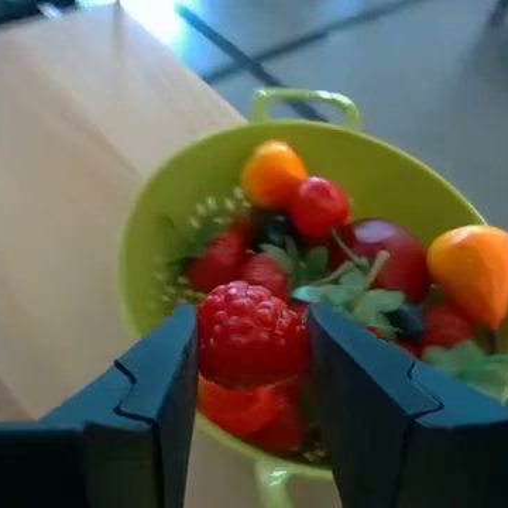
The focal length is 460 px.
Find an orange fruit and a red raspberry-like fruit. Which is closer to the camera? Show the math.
Orange fruit: pixel (273, 174), depth: about 20.2 cm
Red raspberry-like fruit: pixel (251, 330), depth: about 10.1 cm
Compare the depths: 10.1 < 20.2
Closer to the camera: red raspberry-like fruit
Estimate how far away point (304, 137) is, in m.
0.216
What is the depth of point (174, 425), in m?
0.073
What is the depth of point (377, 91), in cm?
200.2
